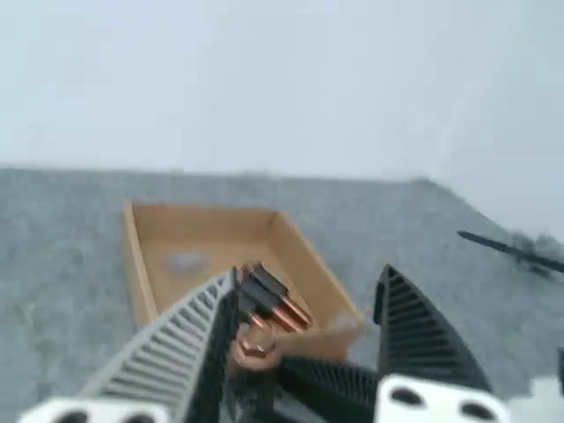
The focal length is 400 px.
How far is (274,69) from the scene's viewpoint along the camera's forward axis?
0.491m

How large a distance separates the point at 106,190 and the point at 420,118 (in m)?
0.528

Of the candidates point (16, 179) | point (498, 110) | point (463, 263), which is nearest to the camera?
point (16, 179)

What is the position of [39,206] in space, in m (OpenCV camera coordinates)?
(-0.195, -0.005, 0.324)

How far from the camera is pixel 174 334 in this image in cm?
9.0

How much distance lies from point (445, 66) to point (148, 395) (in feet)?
2.248

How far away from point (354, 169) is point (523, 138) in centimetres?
25.7

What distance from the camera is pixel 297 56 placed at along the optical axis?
49.7 centimetres

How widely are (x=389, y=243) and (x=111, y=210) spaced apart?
0.935 ft

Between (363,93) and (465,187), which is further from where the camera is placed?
(465,187)

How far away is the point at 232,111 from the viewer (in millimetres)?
497

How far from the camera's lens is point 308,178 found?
20.66 inches

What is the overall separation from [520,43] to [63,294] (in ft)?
2.259

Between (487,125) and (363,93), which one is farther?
(487,125)

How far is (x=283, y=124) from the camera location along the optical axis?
1.795ft

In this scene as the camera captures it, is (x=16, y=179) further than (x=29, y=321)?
Yes

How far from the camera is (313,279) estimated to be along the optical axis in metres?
0.329

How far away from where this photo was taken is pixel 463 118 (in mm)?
697

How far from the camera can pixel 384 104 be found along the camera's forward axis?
0.619m

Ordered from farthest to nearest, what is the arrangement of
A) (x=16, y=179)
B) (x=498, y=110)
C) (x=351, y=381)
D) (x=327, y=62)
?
(x=498, y=110), (x=327, y=62), (x=16, y=179), (x=351, y=381)

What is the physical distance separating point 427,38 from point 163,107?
1.297 feet

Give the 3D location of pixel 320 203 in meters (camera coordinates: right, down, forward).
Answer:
(0.049, -0.011, 0.473)

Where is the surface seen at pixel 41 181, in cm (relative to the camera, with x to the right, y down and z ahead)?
(-21.0, -2.8, 35.4)
